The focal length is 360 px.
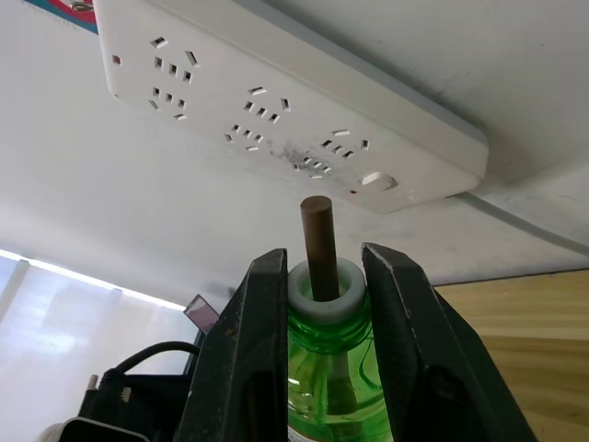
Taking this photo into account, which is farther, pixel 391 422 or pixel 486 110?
pixel 486 110

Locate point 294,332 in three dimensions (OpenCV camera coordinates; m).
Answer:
(0.000, 0.028, 0.088)

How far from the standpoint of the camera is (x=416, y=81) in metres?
0.154

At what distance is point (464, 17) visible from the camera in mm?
123

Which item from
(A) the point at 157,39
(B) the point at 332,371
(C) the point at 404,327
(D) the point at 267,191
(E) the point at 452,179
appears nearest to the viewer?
(C) the point at 404,327

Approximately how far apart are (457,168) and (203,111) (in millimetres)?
121

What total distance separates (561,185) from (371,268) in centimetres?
17.0

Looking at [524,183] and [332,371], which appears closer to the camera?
[332,371]

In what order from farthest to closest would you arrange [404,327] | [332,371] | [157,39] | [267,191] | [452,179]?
[267,191] > [452,179] > [157,39] > [332,371] > [404,327]

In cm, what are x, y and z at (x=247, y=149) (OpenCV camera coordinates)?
(-2.6, -3.7, 19.6)

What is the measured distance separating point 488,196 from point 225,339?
0.697ft

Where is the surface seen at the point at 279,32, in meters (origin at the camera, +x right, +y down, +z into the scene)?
(-0.006, -0.067, 0.130)

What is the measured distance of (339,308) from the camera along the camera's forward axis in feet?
0.285

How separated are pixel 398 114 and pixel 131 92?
0.403 ft

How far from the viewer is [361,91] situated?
0.468 feet

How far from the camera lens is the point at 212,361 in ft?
0.205

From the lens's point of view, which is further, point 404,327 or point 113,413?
point 113,413

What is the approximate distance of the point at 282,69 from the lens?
0.437 ft

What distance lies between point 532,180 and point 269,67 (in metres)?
0.163

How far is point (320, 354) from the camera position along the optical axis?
90 mm

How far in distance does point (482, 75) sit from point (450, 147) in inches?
1.22

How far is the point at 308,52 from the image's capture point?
0.134 metres

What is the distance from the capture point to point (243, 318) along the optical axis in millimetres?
70
